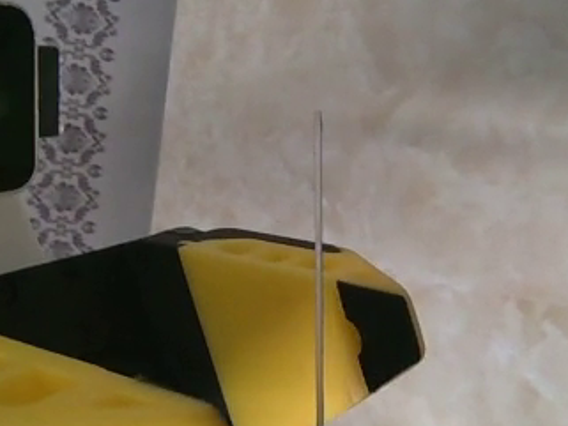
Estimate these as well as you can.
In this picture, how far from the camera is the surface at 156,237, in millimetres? Around 179 millimetres.
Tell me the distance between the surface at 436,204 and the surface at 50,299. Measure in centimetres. Best guess: 23.3 centimetres.
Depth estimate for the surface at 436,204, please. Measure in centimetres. Around 35.3 centimetres.
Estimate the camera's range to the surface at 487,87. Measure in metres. Maybe 0.328 metres.
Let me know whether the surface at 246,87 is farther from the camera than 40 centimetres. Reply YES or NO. YES.
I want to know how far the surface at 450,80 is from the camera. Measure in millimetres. Roughly 350 millimetres from the viewpoint.
